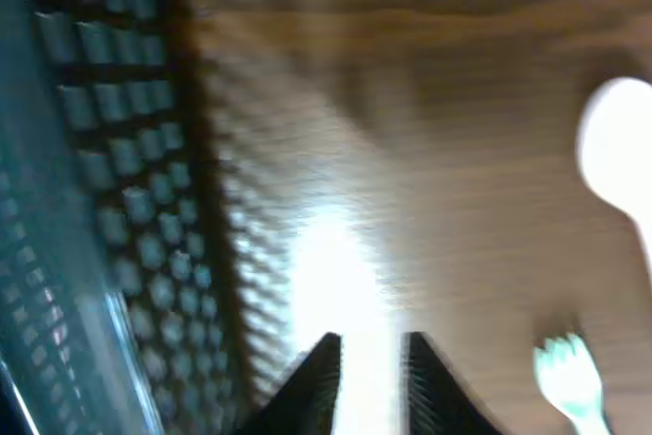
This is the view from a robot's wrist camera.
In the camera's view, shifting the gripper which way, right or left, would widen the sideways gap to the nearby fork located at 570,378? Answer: left
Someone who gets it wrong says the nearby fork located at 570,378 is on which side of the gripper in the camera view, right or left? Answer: left
